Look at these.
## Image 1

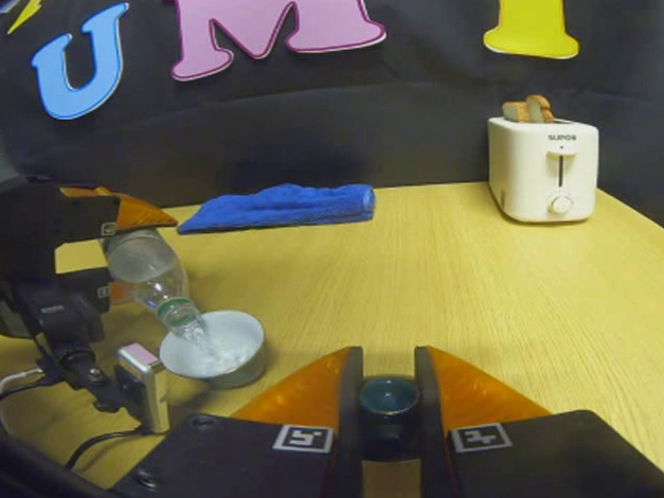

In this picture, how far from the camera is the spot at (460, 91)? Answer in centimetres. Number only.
41.9
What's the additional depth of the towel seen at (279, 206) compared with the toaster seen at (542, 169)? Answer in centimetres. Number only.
20.7
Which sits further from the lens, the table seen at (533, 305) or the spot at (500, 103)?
spot at (500, 103)
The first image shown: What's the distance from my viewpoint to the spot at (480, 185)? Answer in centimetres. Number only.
51.3
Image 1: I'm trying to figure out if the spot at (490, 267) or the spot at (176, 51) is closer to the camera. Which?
spot at (490, 267)
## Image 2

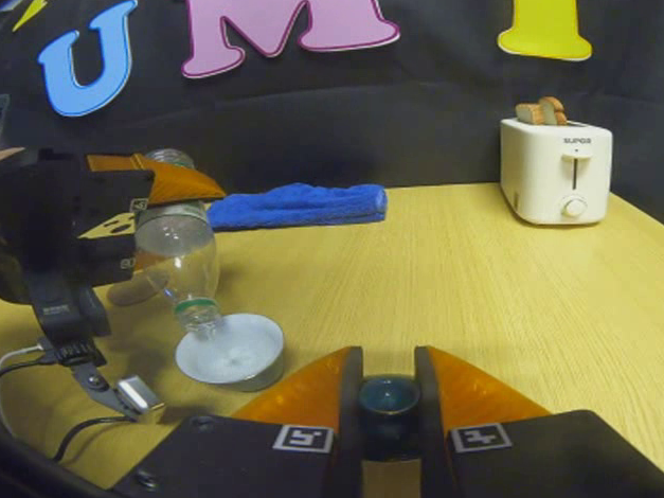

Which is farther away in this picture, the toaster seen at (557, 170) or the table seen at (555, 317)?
toaster
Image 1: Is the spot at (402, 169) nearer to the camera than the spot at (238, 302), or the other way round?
spot at (238, 302)
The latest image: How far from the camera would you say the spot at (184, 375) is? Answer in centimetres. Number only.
22.8
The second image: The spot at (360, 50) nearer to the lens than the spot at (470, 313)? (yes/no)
No.
